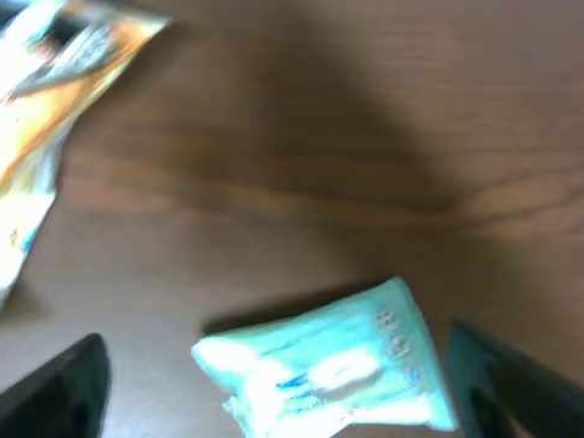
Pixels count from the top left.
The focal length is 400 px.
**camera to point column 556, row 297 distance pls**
28.7 centimetres

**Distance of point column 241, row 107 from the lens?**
23.7 centimetres

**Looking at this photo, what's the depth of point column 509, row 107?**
29.7 centimetres

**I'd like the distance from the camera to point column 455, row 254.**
26.8 centimetres

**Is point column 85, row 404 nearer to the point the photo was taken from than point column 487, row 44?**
Yes

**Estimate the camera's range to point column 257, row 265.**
22.9 centimetres

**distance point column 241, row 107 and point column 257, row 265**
9.5 centimetres

